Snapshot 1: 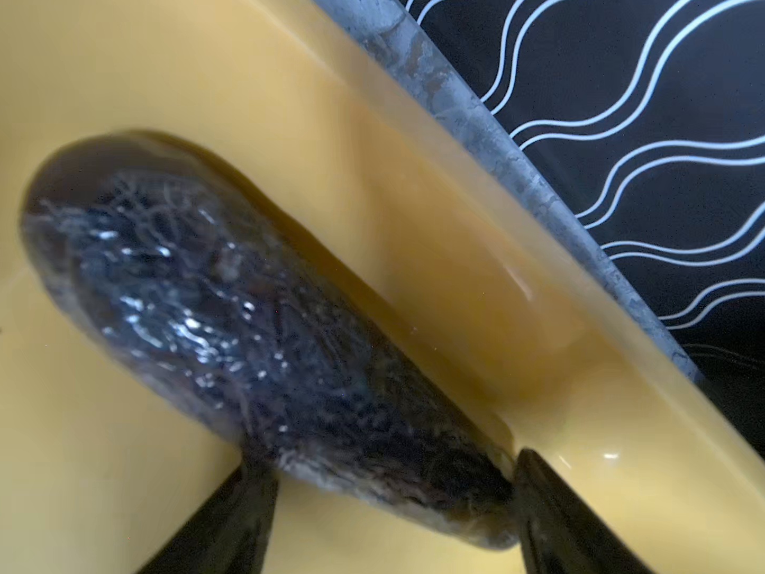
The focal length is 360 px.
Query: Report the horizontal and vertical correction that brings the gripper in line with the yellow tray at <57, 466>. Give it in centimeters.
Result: 7.6 left / 1.5 up
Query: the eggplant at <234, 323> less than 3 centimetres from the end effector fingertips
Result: No
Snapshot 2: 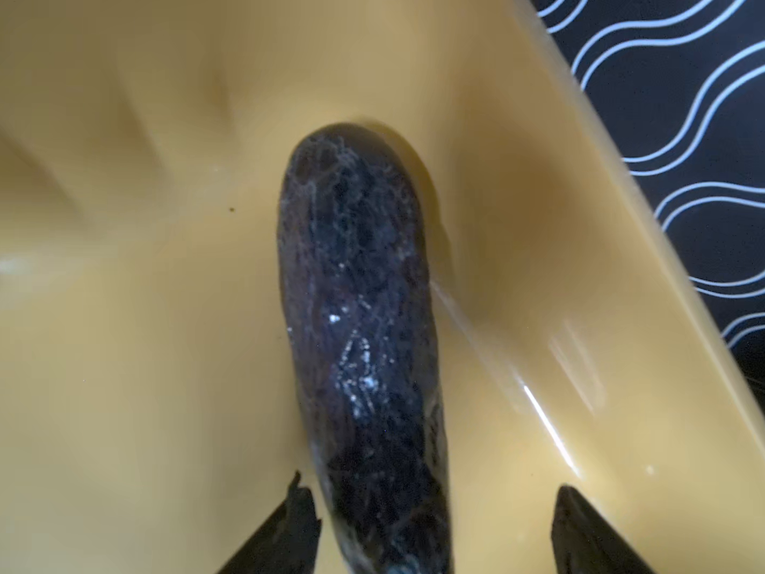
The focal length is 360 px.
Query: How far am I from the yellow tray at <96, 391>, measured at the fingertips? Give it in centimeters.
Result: 9.2
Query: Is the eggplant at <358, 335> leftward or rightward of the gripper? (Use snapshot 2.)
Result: left
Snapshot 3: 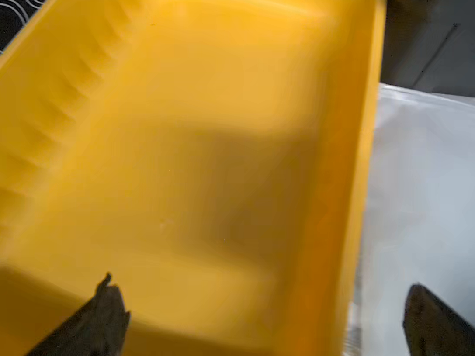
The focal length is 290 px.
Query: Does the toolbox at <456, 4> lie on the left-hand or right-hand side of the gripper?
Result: right
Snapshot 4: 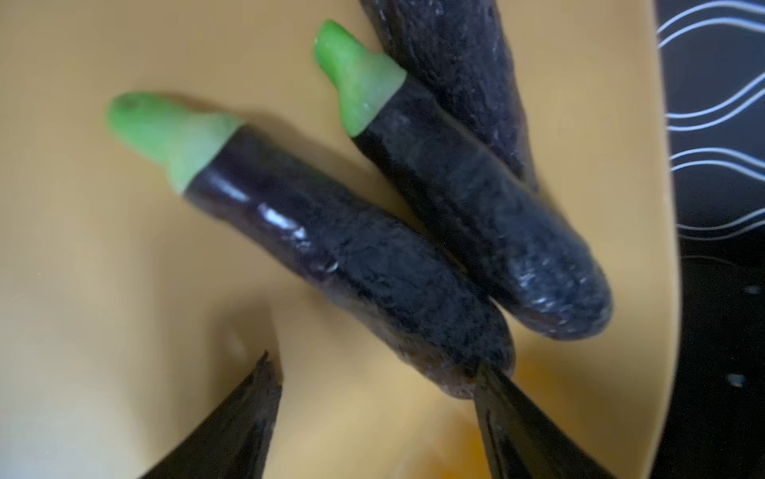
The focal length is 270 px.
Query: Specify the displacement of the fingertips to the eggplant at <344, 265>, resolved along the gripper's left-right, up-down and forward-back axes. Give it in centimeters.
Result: 1.0 left / 4.4 up / 0.2 forward
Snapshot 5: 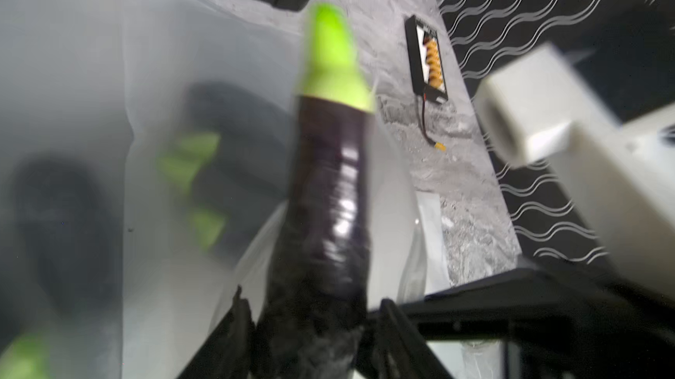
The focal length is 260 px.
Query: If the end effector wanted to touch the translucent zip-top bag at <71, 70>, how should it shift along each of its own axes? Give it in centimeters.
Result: 16.9 left / 6.4 up / 12.6 forward
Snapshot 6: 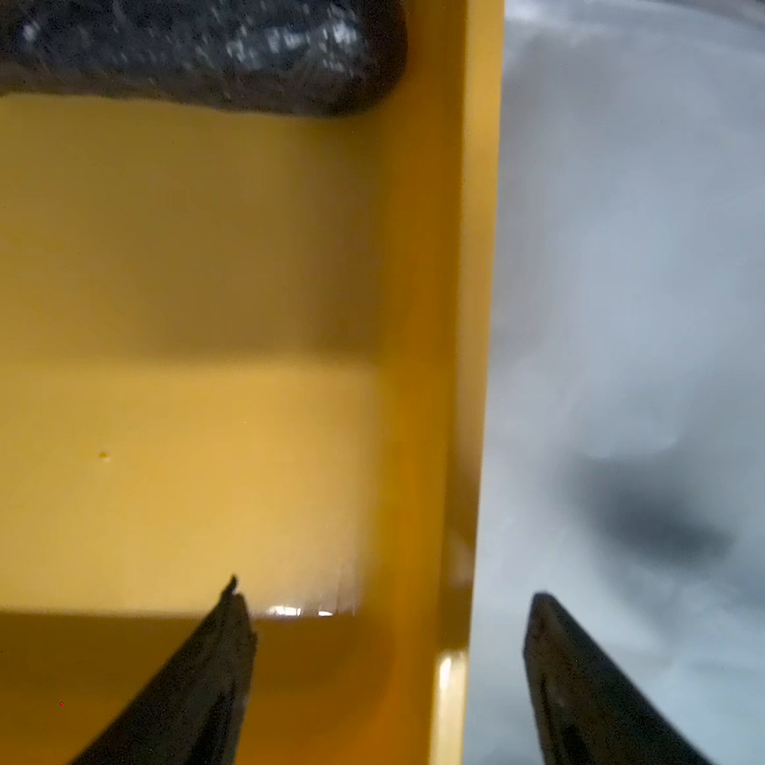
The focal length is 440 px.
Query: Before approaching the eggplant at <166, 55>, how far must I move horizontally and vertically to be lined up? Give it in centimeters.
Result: 6.1 left / 10.6 up
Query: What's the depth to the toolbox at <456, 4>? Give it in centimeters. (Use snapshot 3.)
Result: 16.9
